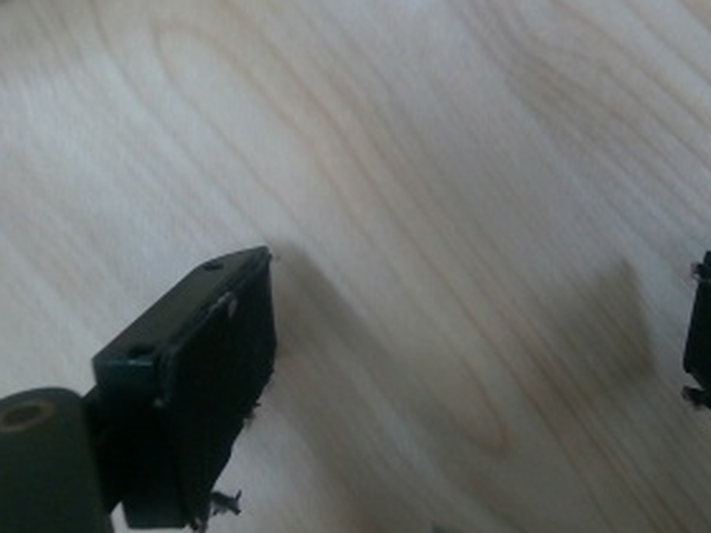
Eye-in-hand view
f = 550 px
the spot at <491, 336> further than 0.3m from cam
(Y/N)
N.

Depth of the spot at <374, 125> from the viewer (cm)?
About 10.6cm.

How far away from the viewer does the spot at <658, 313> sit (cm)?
About 10.4cm.

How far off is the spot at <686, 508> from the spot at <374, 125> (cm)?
About 9.9cm.

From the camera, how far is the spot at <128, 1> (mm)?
About 108mm.

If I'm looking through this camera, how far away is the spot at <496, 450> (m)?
About 0.106m.

